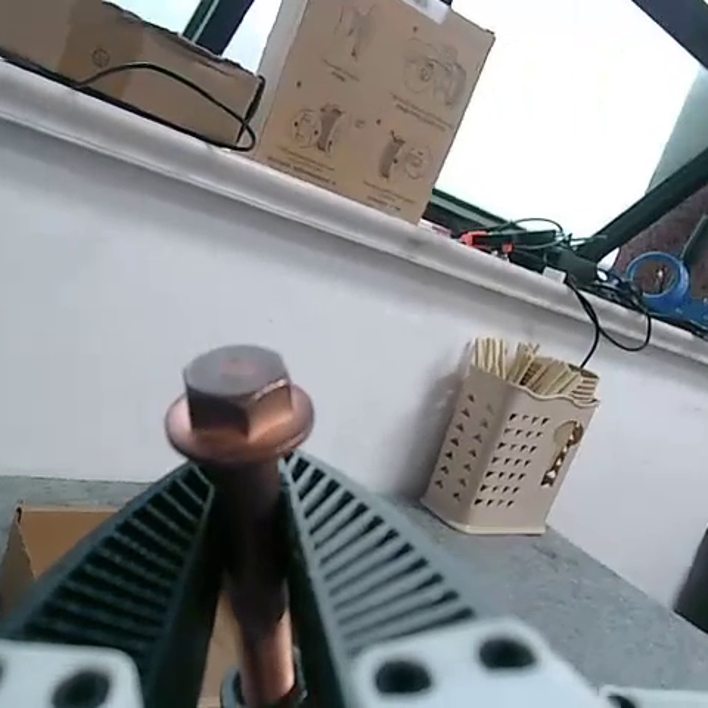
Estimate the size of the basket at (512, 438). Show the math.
Physical size ≈ 15.7 cm
Edges: (481, 533), (531, 391)
Size in pixels = √((531 − 481)² + (533 − 391)²) = 151 px
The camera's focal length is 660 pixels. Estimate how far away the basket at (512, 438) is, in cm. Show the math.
Depth = focal length × physical size / size in pixels = 660 × 15.7 / 151 = 68.6 cm
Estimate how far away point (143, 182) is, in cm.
46.0
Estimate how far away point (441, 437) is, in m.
0.691
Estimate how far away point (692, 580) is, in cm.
101.3
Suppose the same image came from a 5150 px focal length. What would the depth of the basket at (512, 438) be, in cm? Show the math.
Depth = focal length × physical size / size in pixels = 5150 × 15.7 / 151 = 535.5 cm
